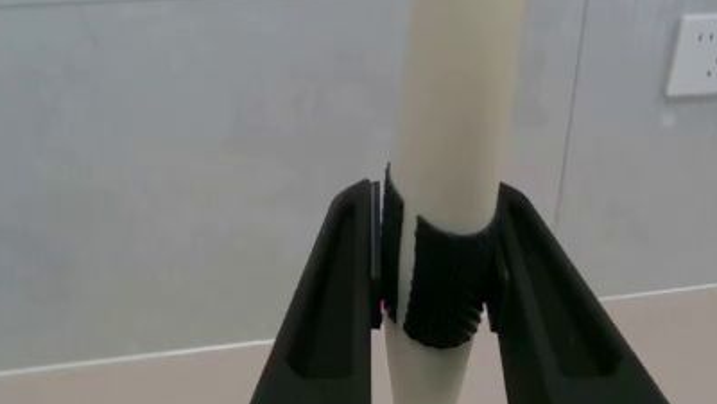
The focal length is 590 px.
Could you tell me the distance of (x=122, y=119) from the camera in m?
0.551

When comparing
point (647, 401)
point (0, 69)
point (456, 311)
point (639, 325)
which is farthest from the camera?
point (639, 325)

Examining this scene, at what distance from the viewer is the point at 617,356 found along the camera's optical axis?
0.073 m

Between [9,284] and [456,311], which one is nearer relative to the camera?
[456,311]

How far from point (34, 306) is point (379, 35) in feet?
1.447

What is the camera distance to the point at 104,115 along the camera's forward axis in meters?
0.548

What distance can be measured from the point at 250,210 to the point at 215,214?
0.112 ft

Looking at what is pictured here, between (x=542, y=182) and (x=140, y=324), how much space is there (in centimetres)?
46.7

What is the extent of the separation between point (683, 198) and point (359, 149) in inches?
16.08

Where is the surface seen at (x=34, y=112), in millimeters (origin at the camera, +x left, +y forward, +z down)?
(286, 537, -78)

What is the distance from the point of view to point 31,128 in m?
0.542

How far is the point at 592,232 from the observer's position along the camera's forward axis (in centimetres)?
68.9

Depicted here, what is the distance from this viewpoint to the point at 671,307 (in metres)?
0.722

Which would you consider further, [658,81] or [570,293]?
[658,81]

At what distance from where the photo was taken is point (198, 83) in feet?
1.803

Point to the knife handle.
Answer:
[457, 105]

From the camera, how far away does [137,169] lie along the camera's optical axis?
0.571 m

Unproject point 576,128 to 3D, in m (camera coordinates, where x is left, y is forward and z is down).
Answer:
(-0.236, 0.628, -0.079)
